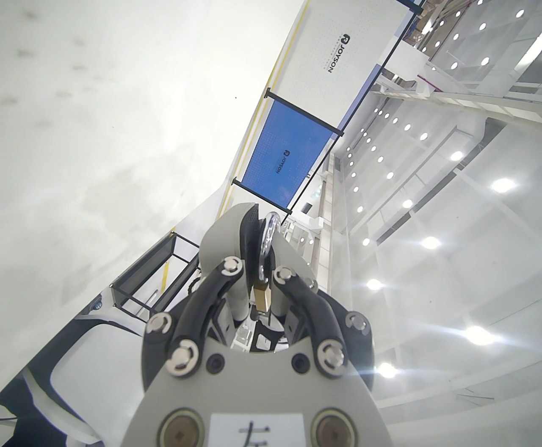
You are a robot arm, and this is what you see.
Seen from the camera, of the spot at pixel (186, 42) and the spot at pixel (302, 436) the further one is the spot at pixel (186, 42).
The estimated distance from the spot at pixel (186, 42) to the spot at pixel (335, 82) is 268.7 cm.
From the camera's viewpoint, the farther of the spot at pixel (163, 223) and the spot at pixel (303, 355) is the spot at pixel (163, 223).
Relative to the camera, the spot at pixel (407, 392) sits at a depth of 318.6 cm.
